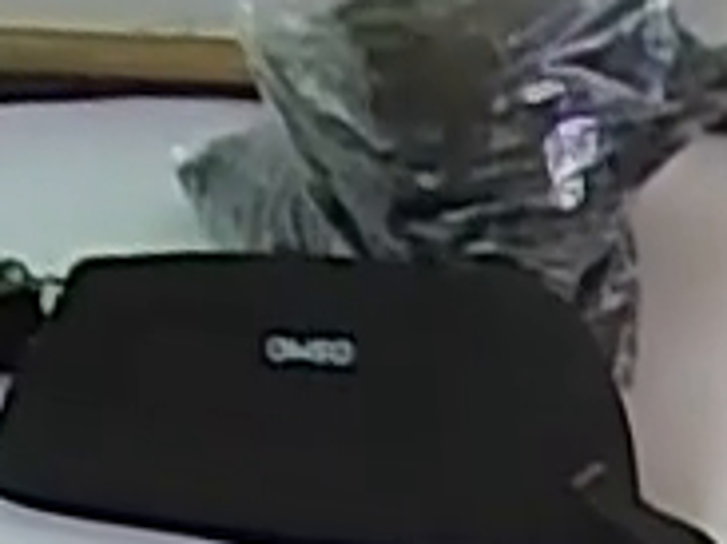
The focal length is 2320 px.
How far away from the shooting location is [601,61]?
73.6cm

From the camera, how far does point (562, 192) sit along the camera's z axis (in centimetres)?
71.2

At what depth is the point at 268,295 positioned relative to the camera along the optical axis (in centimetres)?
68.8

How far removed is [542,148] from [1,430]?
18.4 centimetres

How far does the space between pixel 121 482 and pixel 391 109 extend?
0.139 meters

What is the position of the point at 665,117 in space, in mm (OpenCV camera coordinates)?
(95, -49, 745)

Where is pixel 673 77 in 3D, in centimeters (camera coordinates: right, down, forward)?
(9.8, -6.1, 74.8)

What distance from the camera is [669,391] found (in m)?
0.712

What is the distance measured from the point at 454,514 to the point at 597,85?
0.491 feet

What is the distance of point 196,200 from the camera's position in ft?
2.676

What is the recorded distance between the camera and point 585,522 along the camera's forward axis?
2.144 ft

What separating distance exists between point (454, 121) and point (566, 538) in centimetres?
12.8

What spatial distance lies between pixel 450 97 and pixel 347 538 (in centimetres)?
14.1

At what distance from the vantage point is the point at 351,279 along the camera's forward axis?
2.305ft

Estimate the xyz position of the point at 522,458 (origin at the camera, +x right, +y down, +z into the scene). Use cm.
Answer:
(4.5, 5.3, 66.2)

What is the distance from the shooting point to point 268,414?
2.220ft

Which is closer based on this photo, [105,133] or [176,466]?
[176,466]

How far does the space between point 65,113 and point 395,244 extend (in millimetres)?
210

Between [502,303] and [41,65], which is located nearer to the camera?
[502,303]

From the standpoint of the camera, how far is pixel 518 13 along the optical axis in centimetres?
72.2

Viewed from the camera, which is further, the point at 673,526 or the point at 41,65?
the point at 41,65
